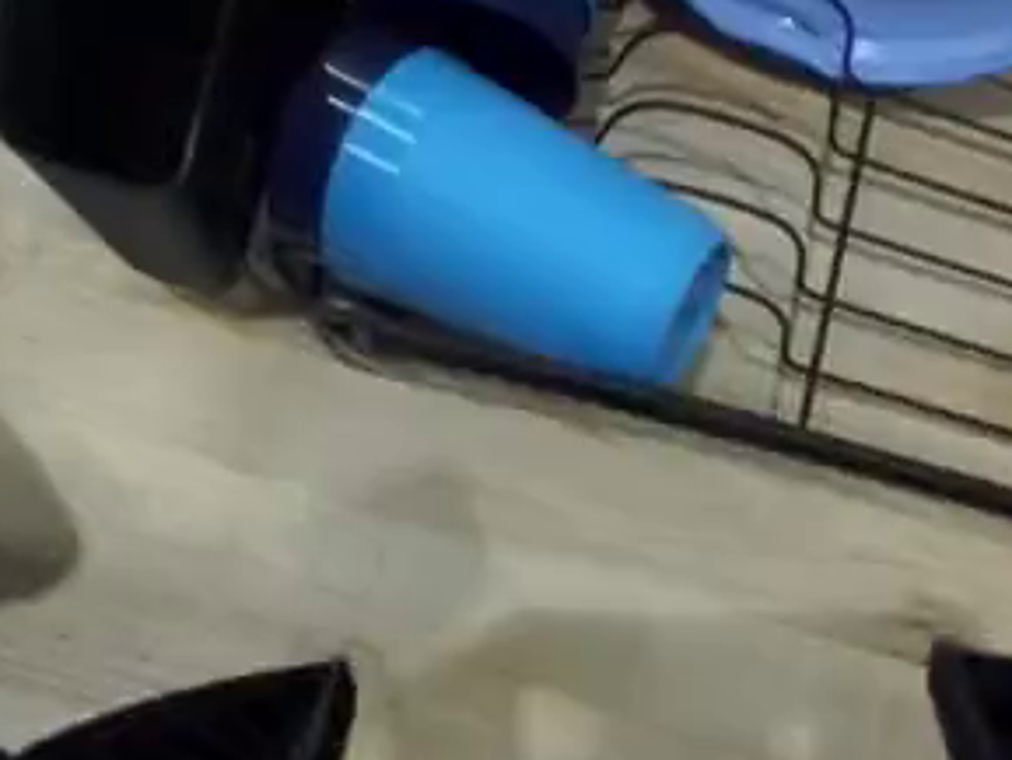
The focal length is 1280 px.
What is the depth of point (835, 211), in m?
0.471
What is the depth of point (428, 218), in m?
0.355
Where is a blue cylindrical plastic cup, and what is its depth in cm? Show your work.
Pixel: (463, 211)
Edges: (285, 113), (708, 325)
Span in the image = sqrt((708 - 285)^2 + (325 - 113)^2) = 473 px
Real span: about 13.1 cm
Depth = focal length * real span / span in the image = 1280 * 13.1 / 473 = 35.5 cm
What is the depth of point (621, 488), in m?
0.452
